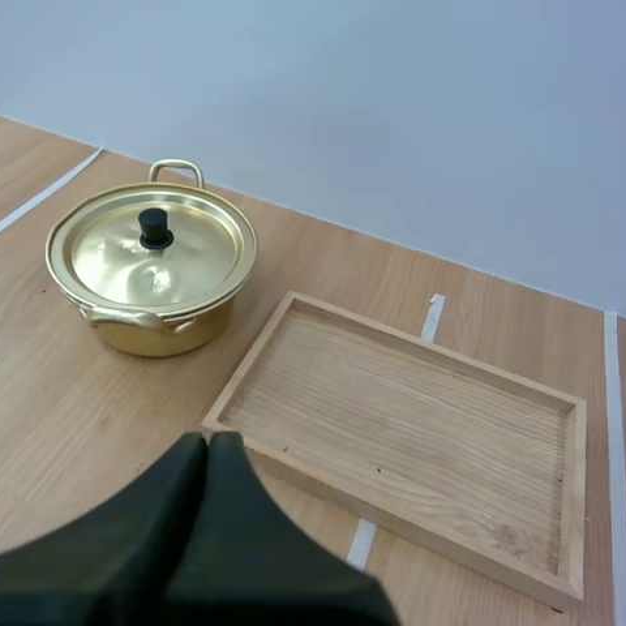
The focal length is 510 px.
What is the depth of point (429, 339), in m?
0.466
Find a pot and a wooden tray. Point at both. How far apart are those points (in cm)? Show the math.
Pot: at (153, 257), depth ≈ 40.2 cm
Wooden tray: at (445, 449), depth ≈ 38.0 cm
Difference across the image ≈ 26.9 cm
Depth difference = 40.2 - 38.0 = 2.2 cm
Distance = √(difference across the image² + depth difference²) = √(26.9² + 2.2²) = 27.0 cm
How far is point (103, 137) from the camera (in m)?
0.641
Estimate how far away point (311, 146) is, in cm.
52.7
